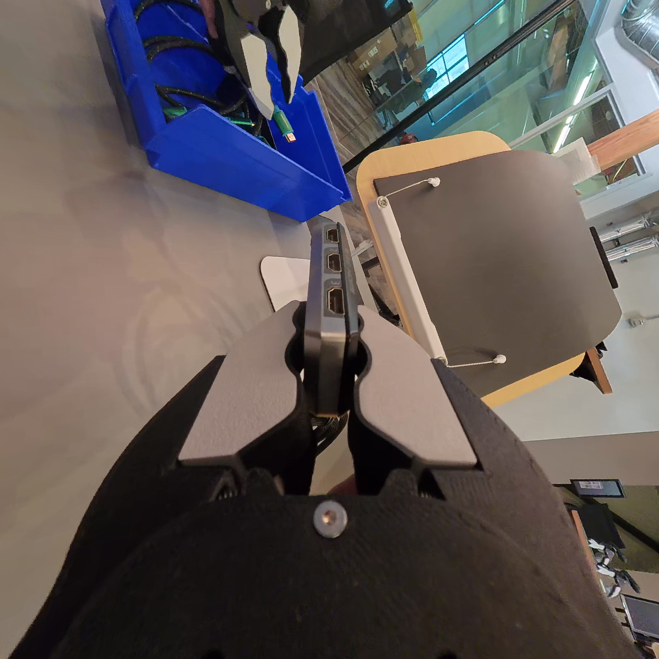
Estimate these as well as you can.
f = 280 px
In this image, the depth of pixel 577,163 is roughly 122.7 cm.
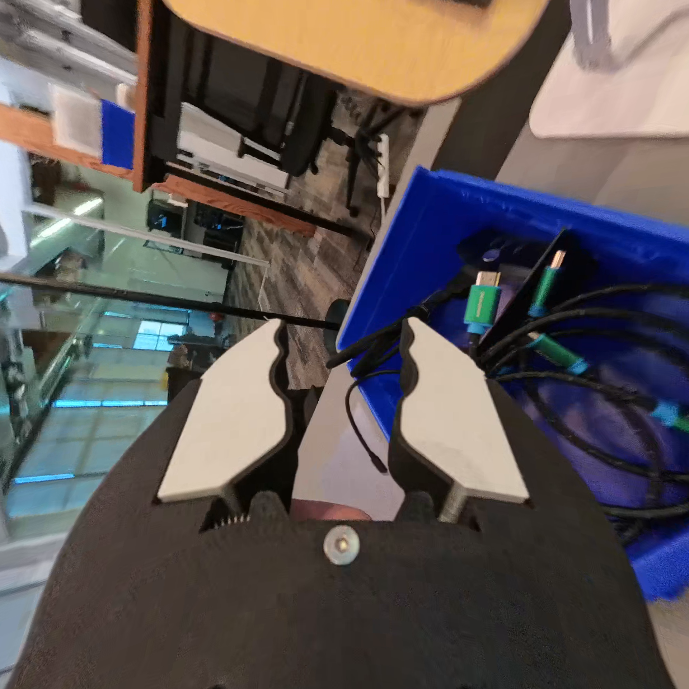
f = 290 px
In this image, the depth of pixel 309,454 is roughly 66.8 cm.
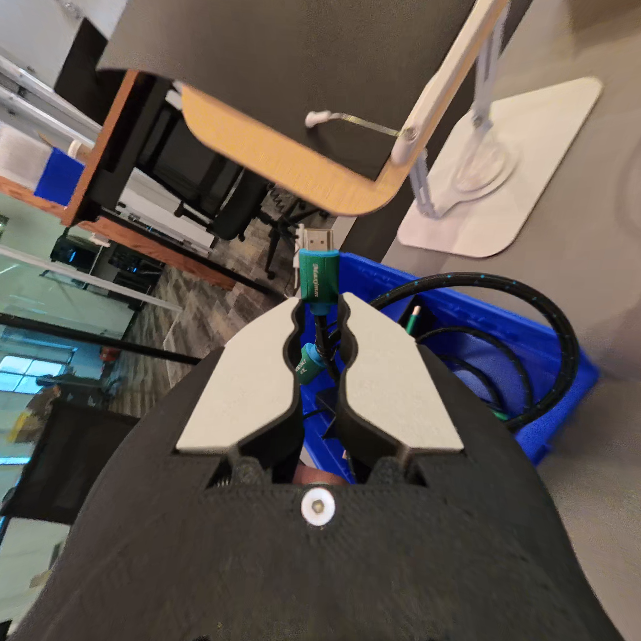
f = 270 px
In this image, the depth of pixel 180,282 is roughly 450.8 cm.
